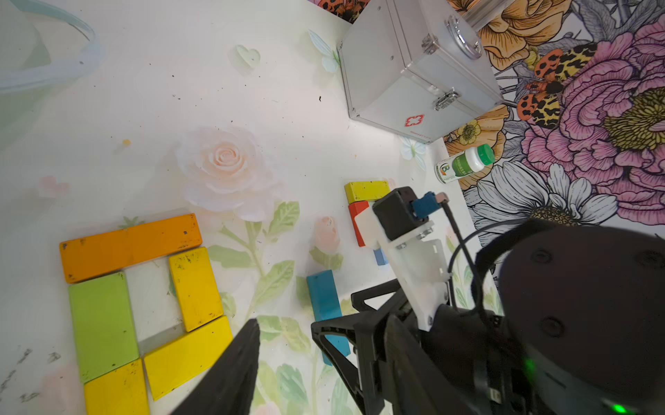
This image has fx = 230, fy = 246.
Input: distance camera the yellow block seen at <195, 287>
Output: 7.9 inches
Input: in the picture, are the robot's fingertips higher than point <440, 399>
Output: yes
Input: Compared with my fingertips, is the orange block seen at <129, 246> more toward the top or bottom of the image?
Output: top
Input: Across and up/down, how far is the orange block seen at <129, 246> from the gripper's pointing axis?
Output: 6.1 inches to the left, 1.0 inches down
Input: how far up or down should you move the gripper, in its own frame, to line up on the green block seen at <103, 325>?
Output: 2.3 inches down
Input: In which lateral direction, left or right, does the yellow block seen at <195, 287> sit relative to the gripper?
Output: left
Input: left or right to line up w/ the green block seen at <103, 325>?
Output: left
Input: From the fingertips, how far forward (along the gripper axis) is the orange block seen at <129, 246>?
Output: 3.5 inches
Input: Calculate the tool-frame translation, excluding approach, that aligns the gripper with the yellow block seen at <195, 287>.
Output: 4.4 inches to the left, 2.5 inches down
